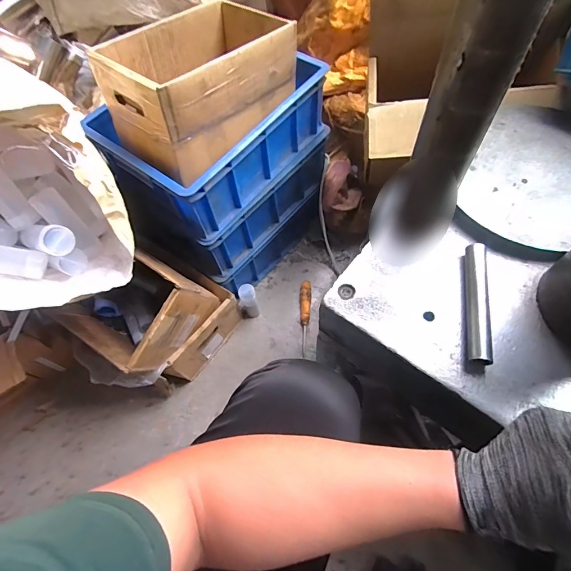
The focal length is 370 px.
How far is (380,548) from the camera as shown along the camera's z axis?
0.698m

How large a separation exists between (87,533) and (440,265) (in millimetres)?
452

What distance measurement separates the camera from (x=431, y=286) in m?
0.470

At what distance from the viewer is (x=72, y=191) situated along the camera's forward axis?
617 millimetres

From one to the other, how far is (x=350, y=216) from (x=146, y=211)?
52.5 cm

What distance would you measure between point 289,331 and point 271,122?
48.3 cm

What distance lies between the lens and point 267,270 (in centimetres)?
100.6

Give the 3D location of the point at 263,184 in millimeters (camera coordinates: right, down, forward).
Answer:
(-45, -209, 763)

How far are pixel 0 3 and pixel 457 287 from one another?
4.664 feet

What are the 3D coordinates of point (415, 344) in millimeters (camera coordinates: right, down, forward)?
(151, 68, 429)

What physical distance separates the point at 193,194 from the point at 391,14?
434mm

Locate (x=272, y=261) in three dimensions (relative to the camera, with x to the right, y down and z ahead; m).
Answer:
(-0.035, -0.065, 1.009)

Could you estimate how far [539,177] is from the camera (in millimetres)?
505

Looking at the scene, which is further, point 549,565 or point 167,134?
point 167,134

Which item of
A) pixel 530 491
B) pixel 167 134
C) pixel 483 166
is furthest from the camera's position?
pixel 167 134

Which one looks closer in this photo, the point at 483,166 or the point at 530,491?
the point at 530,491

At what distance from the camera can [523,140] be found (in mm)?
539

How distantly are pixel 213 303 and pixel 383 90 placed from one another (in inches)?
21.53

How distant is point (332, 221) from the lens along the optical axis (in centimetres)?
98.8

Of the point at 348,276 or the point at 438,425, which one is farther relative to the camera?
the point at 438,425

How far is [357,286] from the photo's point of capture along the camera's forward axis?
1.538 ft

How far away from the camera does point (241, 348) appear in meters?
0.895

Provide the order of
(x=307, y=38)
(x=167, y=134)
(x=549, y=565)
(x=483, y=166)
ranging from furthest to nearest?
(x=307, y=38) > (x=167, y=134) > (x=483, y=166) > (x=549, y=565)
